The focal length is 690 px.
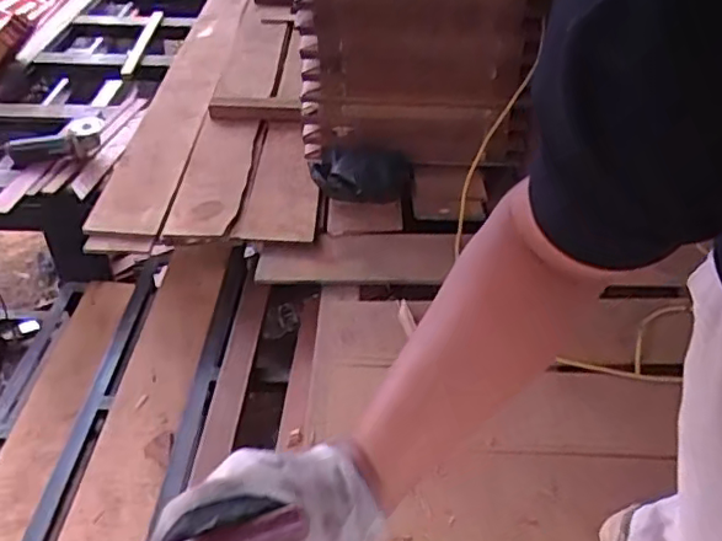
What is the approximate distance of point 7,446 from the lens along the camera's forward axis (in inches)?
62.55

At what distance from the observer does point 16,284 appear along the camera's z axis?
8.346 feet

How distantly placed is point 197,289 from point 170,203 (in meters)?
0.29

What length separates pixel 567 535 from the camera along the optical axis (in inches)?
43.49

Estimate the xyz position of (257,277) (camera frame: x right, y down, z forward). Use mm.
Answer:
(-245, 16, 1627)

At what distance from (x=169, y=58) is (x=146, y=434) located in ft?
4.96

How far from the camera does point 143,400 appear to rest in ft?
5.36

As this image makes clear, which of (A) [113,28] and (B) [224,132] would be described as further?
(A) [113,28]

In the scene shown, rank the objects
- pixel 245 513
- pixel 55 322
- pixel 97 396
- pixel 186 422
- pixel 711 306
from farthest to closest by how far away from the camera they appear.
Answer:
pixel 55 322
pixel 97 396
pixel 186 422
pixel 711 306
pixel 245 513

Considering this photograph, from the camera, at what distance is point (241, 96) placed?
2.21 m

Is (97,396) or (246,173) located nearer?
(97,396)

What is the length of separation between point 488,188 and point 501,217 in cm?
136.1

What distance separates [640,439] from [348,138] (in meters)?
1.03

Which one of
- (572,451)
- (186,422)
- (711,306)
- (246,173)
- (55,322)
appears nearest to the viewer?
(711,306)

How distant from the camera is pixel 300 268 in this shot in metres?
1.65

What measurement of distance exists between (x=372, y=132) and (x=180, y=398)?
83.0 centimetres

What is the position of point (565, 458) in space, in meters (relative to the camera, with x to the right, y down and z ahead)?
(0.344, 0.316, 1.157)

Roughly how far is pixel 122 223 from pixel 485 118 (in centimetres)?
92.9

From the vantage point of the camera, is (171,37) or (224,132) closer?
(224,132)

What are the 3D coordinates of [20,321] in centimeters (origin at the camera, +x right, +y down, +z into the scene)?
(-110.6, 16.6, 223.0)

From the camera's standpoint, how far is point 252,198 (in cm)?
179.4

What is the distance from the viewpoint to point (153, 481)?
1479 millimetres

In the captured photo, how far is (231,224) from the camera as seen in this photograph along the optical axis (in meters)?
1.70
